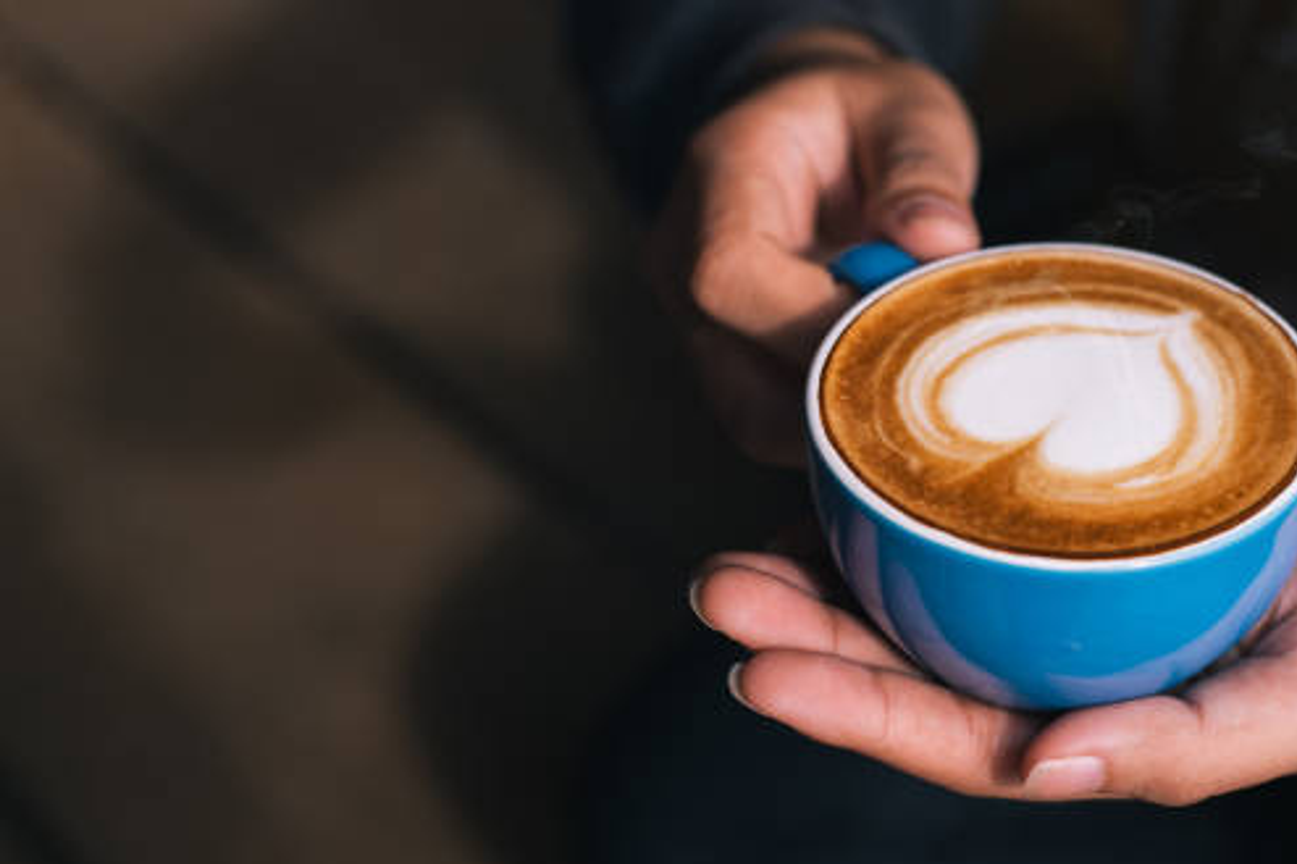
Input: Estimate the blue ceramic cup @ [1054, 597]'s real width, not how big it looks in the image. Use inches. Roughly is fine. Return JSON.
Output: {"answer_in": 3}
